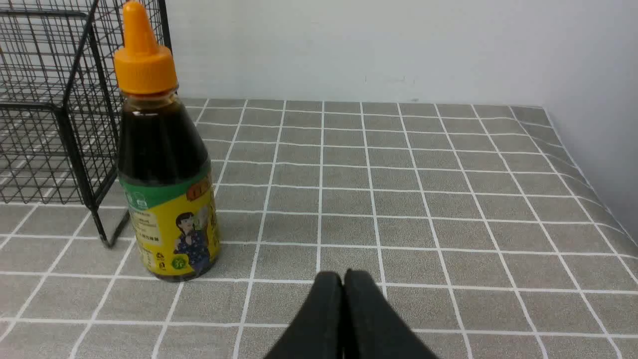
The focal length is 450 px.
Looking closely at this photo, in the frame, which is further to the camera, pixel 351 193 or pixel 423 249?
pixel 351 193

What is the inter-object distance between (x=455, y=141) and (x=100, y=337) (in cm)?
39.6

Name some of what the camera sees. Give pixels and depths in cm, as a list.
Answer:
- short bottle [164, 185]: 27.0 cm

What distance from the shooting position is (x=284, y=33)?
54.2 centimetres

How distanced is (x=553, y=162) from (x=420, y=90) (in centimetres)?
18.9

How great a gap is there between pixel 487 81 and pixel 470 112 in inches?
2.05

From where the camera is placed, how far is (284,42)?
1.803 feet

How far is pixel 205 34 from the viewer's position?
0.541 m

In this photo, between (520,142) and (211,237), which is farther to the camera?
(520,142)

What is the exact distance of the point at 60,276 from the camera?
0.328 metres

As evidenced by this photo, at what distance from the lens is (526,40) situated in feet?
1.813

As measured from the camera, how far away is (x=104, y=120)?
0.491 m

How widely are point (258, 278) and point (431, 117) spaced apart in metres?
0.332

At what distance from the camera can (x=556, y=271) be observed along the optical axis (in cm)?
35.1

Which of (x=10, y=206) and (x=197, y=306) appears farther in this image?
(x=10, y=206)

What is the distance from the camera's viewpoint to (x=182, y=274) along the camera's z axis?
319 millimetres

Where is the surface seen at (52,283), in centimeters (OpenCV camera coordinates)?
(-19.6, 6.8, 32.3)

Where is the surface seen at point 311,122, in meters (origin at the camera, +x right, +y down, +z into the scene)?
(-0.020, -0.077, 0.538)
